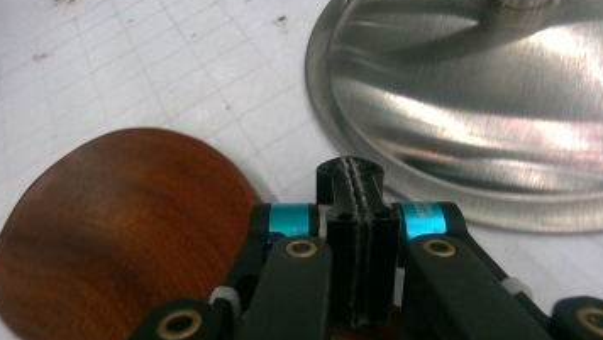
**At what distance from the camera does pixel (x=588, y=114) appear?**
104 mm.

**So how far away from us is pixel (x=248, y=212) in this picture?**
113 mm.

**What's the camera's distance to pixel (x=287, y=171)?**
125 mm.

